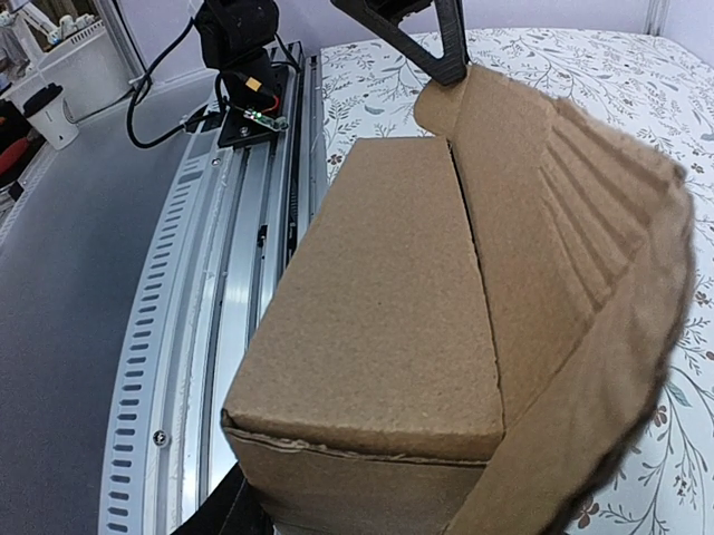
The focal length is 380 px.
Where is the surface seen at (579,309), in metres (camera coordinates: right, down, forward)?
(0.030, 0.006, 0.046)

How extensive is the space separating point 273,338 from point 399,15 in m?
0.21

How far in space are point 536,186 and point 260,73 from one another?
40.3cm

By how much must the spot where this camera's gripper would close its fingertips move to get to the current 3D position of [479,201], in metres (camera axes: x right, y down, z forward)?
(0.034, -0.072, 0.014)

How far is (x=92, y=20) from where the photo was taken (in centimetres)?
69.2

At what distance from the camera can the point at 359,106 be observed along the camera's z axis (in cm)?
40.0

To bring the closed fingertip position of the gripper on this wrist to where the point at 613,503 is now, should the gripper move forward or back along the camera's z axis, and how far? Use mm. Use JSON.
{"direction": "forward", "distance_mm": 51}

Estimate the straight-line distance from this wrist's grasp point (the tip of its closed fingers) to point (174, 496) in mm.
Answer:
165

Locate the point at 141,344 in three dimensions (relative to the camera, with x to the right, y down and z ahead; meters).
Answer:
(-0.163, 0.060, 0.249)

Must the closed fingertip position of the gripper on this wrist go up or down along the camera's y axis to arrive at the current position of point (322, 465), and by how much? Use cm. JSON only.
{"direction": "up", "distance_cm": 1.9}

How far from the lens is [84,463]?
0.642 feet

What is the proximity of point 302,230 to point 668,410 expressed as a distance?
289 mm

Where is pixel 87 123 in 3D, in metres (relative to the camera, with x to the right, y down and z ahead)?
(-0.522, -0.274, 0.569)

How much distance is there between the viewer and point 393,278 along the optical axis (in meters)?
0.09

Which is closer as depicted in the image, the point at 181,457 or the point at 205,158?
the point at 181,457

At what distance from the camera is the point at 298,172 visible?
34.4cm

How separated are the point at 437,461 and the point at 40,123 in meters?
0.75

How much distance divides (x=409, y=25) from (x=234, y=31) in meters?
0.35

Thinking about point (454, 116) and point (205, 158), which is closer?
point (454, 116)

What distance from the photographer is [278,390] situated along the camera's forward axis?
0.06 meters

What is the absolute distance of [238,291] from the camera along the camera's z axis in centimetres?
26.7

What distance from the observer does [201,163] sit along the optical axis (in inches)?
14.90

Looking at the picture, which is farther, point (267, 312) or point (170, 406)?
point (170, 406)

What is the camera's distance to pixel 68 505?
0.576 ft

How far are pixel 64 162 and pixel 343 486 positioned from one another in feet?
2.25

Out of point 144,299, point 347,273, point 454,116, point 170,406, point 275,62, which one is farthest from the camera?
point 275,62

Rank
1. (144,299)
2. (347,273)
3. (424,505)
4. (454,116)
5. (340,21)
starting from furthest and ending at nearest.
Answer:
(340,21)
(144,299)
(454,116)
(347,273)
(424,505)
